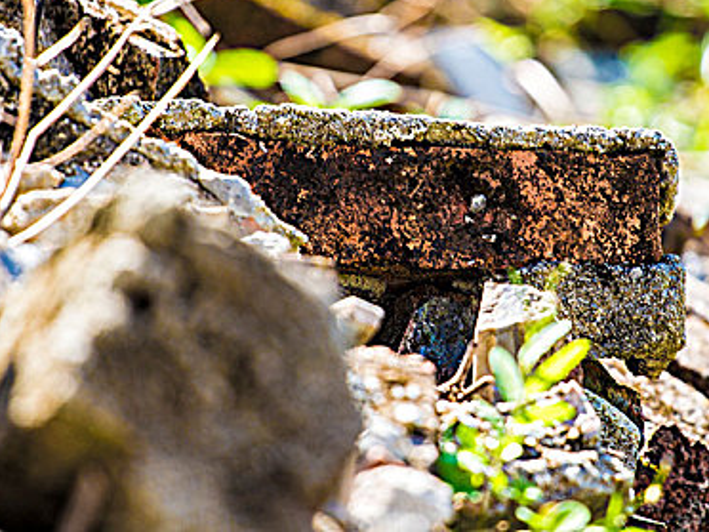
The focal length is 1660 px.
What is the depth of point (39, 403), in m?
0.42
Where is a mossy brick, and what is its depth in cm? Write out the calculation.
Pixel: (443, 185)
Edges: (134, 113), (671, 208)
Span in pixels = sqrt((671 - 134)^2 + (208 - 113)^2) = 545 px
True span ≈ 20.2 cm
Distance = focal length * true span / span in pixels = 1660 * 20.2 / 545 = 61.5 cm
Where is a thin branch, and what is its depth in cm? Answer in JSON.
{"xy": [27, 54], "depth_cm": 57.4}
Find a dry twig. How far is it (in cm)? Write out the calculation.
Pixel: (117, 151)
Edges: (18, 245), (218, 35)
Span in pixels = sqrt((218 - 18)^2 + (245 - 35)^2) = 290 px
True span ≈ 9.3 cm
Distance = focal length * true span / span in pixels = 1660 * 9.3 / 290 = 53.2 cm
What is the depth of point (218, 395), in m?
0.44
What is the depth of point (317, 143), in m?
0.61
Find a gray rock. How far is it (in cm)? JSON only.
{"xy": [73, 6], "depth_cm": 66.0}
